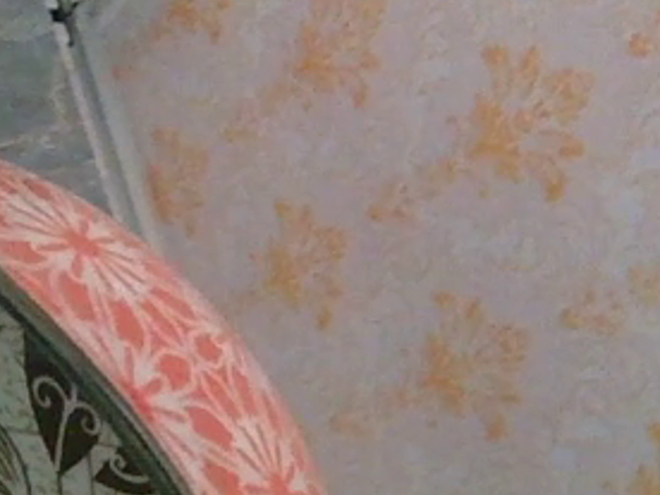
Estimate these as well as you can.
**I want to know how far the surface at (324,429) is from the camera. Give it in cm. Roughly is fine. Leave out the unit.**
41

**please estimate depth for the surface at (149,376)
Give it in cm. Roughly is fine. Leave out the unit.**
7

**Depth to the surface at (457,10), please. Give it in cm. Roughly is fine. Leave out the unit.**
34

